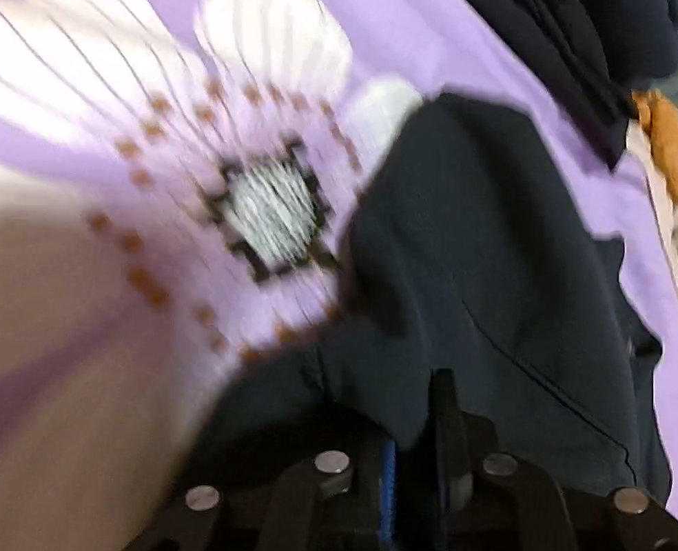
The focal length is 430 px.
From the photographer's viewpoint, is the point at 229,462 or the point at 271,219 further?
the point at 271,219

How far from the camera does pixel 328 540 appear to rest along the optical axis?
64 mm

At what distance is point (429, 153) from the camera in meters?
0.170

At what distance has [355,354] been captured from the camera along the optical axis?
0.373 ft

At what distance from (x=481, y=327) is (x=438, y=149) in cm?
7.7

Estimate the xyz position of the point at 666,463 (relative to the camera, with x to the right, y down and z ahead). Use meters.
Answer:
(0.364, 0.225, 0.343)

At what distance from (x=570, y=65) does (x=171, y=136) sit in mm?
316

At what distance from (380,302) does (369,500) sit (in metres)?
0.068

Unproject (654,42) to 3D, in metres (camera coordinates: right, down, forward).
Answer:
(0.254, -0.202, 0.241)

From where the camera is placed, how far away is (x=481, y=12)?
10.56 inches

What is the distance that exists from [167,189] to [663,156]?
27.52 inches

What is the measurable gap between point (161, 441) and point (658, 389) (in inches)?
22.72

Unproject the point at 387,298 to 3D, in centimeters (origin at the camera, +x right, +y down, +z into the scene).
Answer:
(1.5, 0.7, 13.0)

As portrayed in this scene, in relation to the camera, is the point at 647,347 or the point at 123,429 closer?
the point at 123,429

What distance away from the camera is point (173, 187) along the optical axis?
4.38 inches

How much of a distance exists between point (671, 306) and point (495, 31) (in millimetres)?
404

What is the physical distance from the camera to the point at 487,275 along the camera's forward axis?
0.519 feet

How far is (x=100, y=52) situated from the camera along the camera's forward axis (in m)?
0.100

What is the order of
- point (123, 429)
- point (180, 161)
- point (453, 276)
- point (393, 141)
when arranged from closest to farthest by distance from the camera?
point (123, 429) → point (180, 161) → point (453, 276) → point (393, 141)

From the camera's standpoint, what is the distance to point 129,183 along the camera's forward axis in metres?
0.103

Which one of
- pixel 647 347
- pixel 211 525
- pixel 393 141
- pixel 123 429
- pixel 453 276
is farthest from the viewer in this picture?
pixel 647 347

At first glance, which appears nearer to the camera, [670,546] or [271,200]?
[670,546]

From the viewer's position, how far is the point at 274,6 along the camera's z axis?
0.148 meters
